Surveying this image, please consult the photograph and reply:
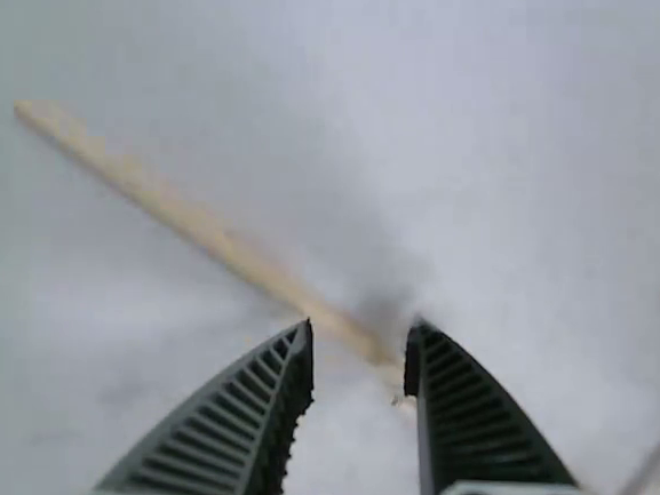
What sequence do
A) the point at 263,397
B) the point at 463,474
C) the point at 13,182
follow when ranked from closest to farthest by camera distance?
the point at 463,474, the point at 263,397, the point at 13,182

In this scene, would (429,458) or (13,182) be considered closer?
(429,458)

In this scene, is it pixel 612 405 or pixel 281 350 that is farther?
pixel 612 405

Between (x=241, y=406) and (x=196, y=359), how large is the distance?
75 millimetres

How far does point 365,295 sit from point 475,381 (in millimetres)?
60

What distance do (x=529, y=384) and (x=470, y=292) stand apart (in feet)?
0.124

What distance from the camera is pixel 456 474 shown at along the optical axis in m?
0.083

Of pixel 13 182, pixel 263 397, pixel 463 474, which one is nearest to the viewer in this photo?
pixel 463 474

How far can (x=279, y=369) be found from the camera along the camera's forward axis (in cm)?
11.2

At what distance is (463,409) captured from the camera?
0.097 metres

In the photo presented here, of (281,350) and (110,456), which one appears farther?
(110,456)

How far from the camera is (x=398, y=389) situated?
6.61 inches

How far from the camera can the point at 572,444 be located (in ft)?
0.562

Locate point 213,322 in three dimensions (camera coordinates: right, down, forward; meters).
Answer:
(-0.037, 0.024, 0.165)

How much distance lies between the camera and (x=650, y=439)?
17.0 centimetres

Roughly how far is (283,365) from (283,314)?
0.169 feet

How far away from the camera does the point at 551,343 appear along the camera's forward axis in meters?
0.161

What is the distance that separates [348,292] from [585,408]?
8.7cm

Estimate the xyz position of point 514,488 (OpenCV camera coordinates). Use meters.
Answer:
(0.027, 0.035, 0.074)

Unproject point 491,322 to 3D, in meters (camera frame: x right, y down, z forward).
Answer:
(0.050, 0.024, 0.160)

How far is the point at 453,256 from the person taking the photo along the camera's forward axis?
155 mm

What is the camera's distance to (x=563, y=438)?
0.171 metres
